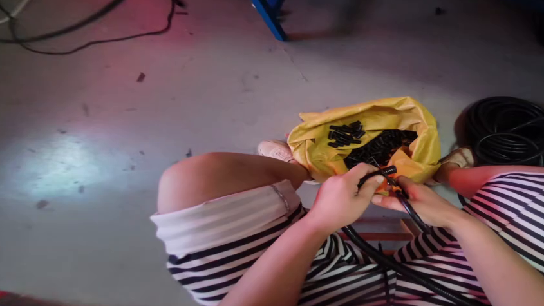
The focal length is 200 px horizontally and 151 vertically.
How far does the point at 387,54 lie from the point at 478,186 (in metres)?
0.738

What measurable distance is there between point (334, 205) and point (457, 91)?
0.816 meters

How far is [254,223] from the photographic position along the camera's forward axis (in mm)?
291

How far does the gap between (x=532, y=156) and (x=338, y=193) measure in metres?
0.666

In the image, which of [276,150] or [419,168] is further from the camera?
[276,150]

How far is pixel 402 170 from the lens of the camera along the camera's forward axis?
1.539 ft

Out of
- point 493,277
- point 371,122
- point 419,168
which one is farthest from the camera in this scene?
point 371,122

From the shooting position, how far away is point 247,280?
25.7 centimetres

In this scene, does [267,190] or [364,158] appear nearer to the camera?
[267,190]

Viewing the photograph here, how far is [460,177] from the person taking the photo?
350 millimetres

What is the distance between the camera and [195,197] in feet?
0.965

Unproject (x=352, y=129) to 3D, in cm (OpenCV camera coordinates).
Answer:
(23.9, -10.8, 66.2)

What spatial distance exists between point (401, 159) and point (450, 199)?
365mm

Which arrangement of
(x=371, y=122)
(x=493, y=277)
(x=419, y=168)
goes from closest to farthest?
1. (x=493, y=277)
2. (x=419, y=168)
3. (x=371, y=122)

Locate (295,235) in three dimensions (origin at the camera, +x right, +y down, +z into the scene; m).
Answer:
(0.023, 0.129, 0.257)

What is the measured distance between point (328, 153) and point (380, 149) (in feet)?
0.583

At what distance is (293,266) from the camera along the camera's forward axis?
24.0cm

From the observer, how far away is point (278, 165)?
44.7 cm

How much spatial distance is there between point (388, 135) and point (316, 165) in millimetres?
284

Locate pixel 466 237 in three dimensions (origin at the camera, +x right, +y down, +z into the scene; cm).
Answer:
(22.5, 14.5, 17.9)

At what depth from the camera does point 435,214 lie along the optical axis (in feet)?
0.657

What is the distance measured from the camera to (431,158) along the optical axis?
1.608 ft
